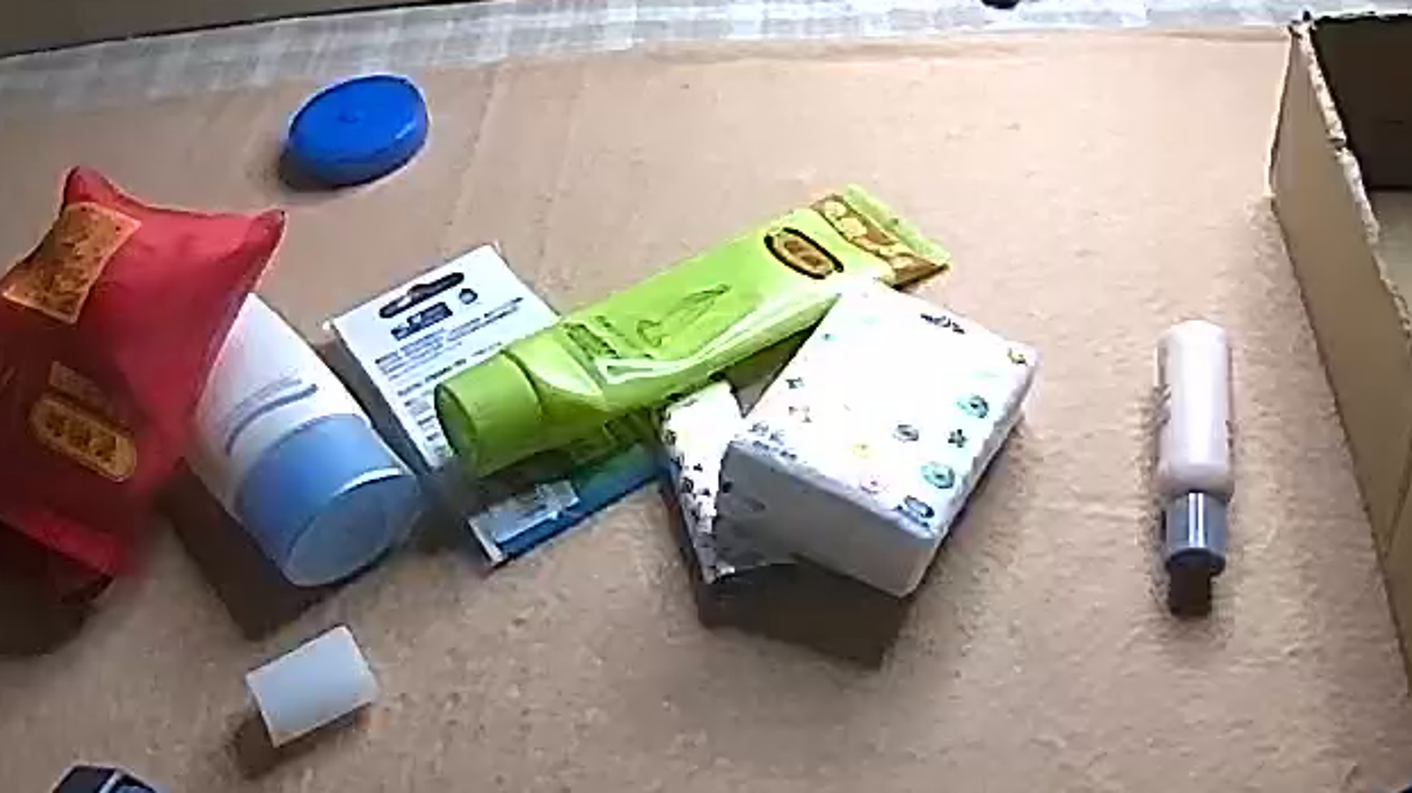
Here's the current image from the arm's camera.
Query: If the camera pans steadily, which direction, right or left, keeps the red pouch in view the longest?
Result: left
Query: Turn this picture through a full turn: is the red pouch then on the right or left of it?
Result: left
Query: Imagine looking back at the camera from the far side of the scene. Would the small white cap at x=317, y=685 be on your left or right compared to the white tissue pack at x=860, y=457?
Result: right
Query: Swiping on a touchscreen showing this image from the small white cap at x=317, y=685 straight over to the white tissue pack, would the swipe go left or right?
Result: right
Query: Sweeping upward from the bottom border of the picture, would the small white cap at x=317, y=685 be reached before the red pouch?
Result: yes
